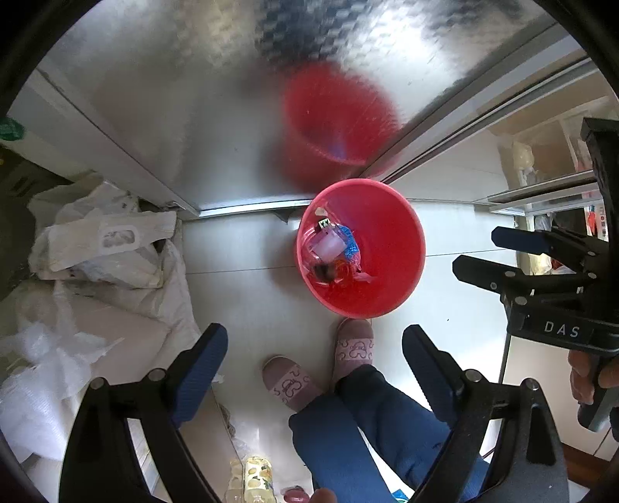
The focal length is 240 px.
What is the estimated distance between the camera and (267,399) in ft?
1.793

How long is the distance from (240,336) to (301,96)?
51.6 cm

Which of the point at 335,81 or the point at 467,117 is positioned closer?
the point at 335,81

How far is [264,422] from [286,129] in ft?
2.279

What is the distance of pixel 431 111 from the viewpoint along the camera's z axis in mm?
177

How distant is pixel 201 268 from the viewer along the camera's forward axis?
19.90 inches

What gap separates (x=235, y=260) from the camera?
0.525 metres

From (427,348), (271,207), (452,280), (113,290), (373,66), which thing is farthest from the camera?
(452,280)

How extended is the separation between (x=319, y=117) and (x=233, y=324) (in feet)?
1.576

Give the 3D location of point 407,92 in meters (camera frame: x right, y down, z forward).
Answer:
(0.080, -0.141, 0.151)

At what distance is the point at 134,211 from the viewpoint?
0.296 m

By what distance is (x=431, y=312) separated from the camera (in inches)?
24.29

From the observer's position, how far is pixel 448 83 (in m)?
0.129

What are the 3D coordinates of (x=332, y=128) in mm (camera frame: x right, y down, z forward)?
(20, -130, 209)

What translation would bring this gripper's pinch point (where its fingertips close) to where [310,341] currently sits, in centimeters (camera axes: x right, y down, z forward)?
(-0.6, 17.2, 43.6)

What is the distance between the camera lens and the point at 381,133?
8.93 inches

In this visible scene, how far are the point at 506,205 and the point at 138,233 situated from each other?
100.7cm

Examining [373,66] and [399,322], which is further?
[399,322]

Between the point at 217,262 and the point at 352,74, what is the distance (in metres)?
0.478

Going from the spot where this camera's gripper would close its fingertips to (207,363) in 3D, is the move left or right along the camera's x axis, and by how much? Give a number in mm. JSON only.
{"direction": "left", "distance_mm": 45}

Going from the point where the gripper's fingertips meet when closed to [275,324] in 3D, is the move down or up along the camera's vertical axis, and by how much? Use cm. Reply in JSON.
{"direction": "down", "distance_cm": 12.2}

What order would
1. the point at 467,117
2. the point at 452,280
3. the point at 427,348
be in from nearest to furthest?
the point at 427,348 → the point at 467,117 → the point at 452,280

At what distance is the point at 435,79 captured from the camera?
0.416ft

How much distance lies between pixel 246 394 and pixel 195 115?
0.618m

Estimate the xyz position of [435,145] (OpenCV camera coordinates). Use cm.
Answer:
(16.3, -15.0, 25.6)

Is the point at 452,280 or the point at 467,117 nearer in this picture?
the point at 467,117

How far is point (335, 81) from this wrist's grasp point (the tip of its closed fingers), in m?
0.166
